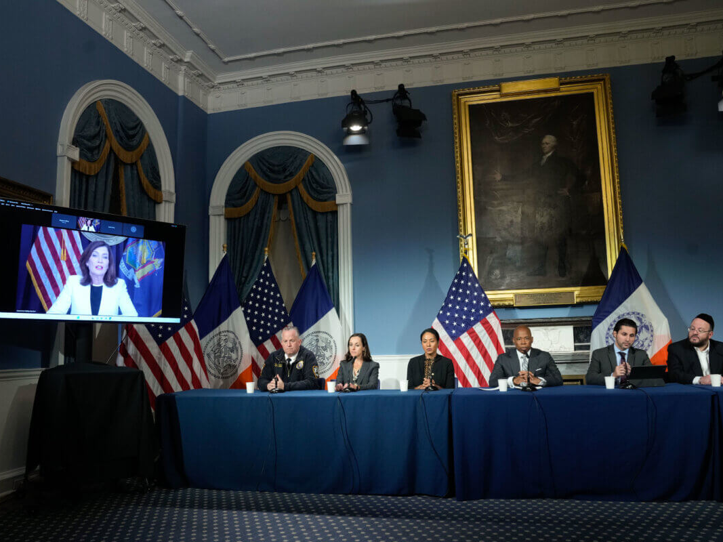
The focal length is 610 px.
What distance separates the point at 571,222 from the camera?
6692 millimetres

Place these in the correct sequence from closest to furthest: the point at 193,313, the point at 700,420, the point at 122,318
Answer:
1. the point at 700,420
2. the point at 122,318
3. the point at 193,313

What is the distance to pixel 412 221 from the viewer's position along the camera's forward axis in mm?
7112

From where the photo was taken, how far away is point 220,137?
25.4 ft

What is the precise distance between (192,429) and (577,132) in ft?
16.7

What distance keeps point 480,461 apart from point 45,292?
334 cm

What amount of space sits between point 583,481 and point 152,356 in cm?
374

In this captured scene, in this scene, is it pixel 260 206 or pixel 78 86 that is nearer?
pixel 78 86

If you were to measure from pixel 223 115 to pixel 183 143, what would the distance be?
86 centimetres

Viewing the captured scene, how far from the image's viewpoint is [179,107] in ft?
23.5

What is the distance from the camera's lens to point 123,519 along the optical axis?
380 cm

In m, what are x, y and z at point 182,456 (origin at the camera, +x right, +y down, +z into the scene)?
(-1.37, 1.43, 4.64)

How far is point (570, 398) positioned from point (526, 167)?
3.45 meters

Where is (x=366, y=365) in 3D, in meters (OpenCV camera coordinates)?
(0.04, 0.80, 5.15)

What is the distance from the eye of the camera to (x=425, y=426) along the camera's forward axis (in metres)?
4.30

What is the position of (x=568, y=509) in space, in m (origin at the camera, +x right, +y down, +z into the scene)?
(1.31, 1.51, 3.89)

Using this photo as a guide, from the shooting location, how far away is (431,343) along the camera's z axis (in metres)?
5.28

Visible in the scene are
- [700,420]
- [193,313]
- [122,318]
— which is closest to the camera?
[700,420]

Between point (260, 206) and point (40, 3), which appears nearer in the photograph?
point (40, 3)

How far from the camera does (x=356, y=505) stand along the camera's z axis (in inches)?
162

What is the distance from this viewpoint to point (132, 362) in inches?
212

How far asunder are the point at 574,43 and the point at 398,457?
5.12m
